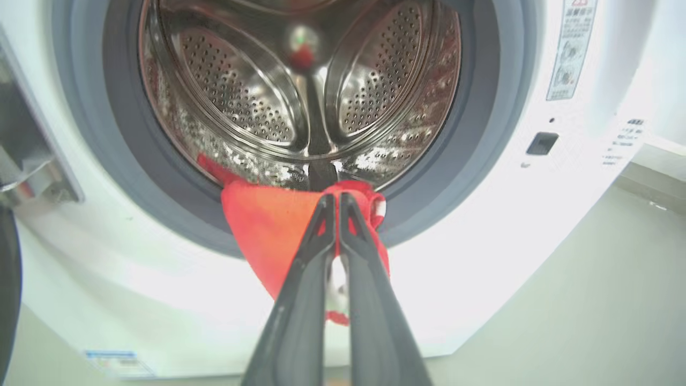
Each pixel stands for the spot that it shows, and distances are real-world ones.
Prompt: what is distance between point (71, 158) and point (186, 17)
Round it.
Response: About 15 inches.

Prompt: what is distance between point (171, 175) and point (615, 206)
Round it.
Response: About 61 inches.

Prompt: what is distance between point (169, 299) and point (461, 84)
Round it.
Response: About 15 inches.

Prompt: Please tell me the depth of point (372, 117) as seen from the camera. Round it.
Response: Approximately 25 inches.

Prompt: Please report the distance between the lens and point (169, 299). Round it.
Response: Around 11 inches.

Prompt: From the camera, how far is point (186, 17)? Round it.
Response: I'd estimate 18 inches.

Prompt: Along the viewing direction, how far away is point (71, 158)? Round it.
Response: It's 8 inches away.

